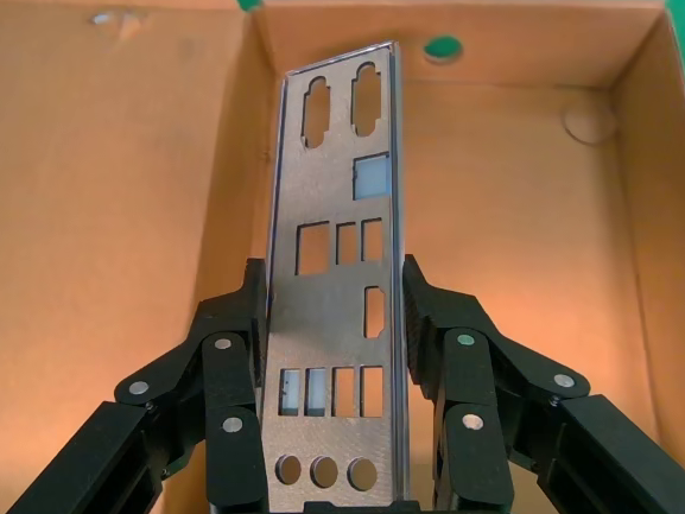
[INFO] the spot at x=414, y=122 camera distance: 26.3 cm
[INFO] farther from lens, the spot at x=573, y=24 or the spot at x=314, y=194: The spot at x=573, y=24
[INFO] range to the bare box floor @ x=515, y=207: 24.8 cm
[INFO] the spot at x=655, y=147 distance from lens: 23.0 cm
